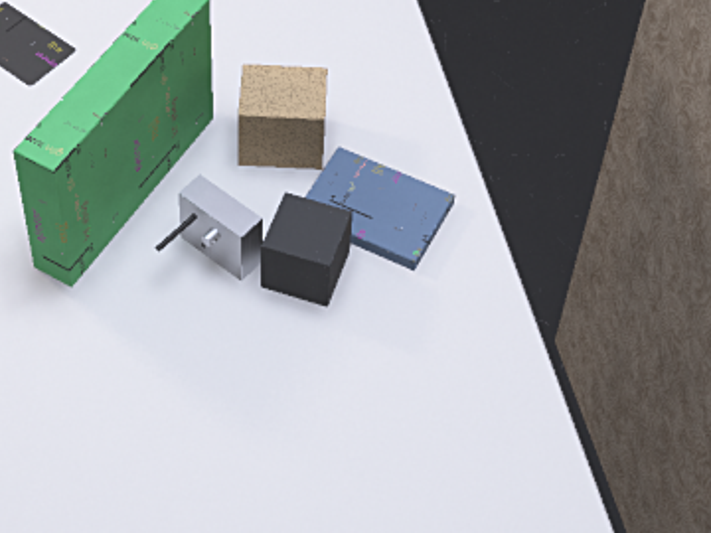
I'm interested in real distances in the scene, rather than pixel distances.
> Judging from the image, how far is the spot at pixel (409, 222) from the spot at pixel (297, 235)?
Around 102 mm
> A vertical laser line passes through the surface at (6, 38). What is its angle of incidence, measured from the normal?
Around 0°
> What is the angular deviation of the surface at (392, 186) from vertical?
Around 90°
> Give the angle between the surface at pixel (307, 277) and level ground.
Around 90°
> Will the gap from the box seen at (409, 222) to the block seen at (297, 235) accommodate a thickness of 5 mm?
Yes
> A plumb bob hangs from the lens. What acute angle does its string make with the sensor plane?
Around 55°
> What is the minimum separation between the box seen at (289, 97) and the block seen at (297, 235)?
Around 63 mm
